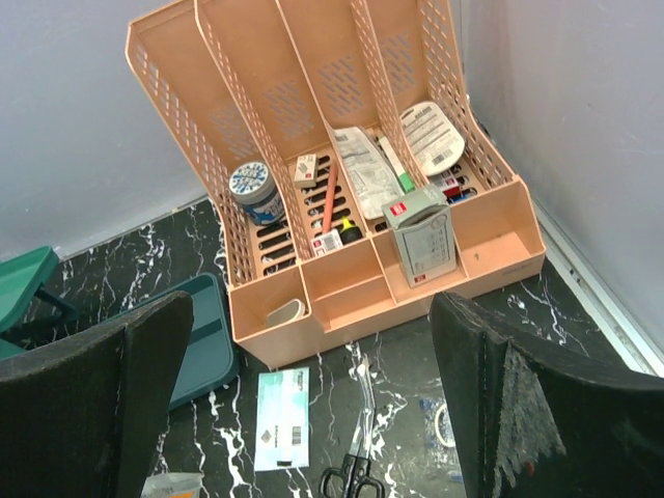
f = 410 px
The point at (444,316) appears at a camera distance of 13.3 centimetres.
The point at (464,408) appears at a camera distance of 11.5 centimetres.
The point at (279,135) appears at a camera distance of 60.5 centimetres.
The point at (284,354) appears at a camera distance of 44.9 centimetres.
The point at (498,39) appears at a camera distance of 47.7 centimetres.
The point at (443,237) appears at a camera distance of 38.6 centimetres.
